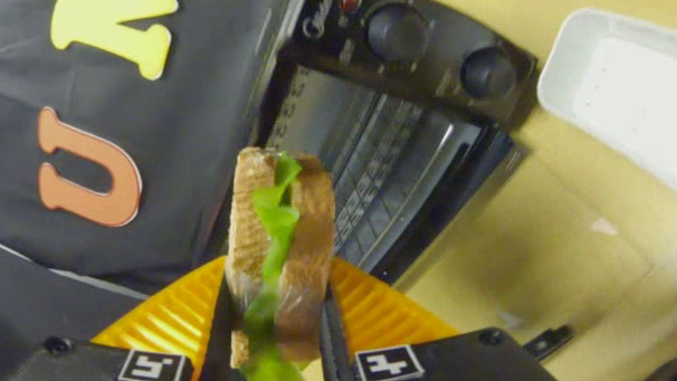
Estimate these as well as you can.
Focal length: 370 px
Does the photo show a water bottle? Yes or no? No
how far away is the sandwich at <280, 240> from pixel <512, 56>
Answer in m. 0.204 m
